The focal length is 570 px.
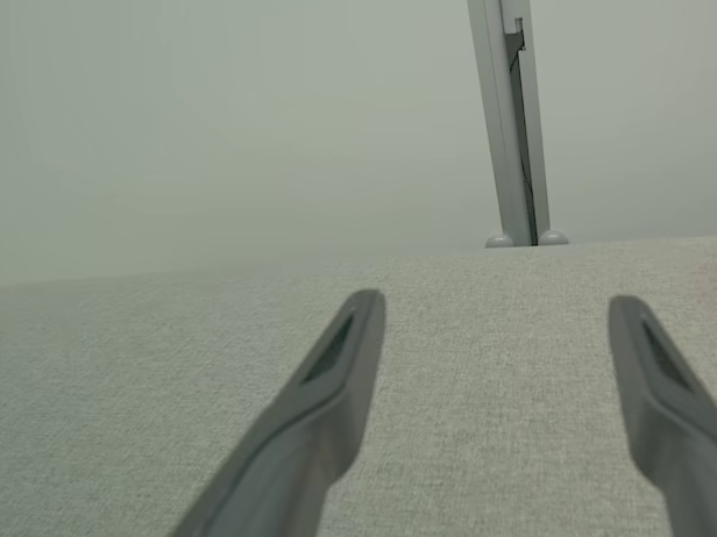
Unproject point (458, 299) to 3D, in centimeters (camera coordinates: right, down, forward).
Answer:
(6.4, 2.0, 36.7)

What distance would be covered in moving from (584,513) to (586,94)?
20.99 inches

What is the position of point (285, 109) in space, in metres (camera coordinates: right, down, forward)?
(-0.087, -0.200, 0.763)

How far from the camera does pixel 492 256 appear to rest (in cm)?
42.8

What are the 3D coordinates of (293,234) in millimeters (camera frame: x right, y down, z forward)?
(-87, -49, 853)

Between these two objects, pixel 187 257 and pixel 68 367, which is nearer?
pixel 68 367

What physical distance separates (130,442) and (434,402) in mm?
155

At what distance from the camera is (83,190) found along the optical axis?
37.50 inches

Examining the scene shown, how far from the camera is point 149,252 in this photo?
97.1cm

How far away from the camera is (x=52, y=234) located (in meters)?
1.025

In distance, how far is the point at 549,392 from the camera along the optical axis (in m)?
0.258

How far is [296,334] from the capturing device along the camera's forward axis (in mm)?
375

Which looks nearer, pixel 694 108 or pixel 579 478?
pixel 579 478

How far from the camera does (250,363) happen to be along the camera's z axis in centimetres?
35.7

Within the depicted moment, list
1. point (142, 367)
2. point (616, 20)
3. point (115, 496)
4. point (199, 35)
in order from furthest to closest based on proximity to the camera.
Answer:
1. point (199, 35)
2. point (616, 20)
3. point (142, 367)
4. point (115, 496)

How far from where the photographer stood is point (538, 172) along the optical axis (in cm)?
68.1

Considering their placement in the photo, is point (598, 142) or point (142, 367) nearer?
point (142, 367)

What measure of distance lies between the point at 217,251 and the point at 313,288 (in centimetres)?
50.9

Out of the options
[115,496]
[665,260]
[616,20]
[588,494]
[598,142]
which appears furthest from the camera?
[598,142]

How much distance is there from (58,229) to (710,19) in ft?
3.181

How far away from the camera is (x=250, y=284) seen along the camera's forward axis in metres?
0.480

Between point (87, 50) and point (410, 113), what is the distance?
431 mm

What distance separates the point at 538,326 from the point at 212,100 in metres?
0.611
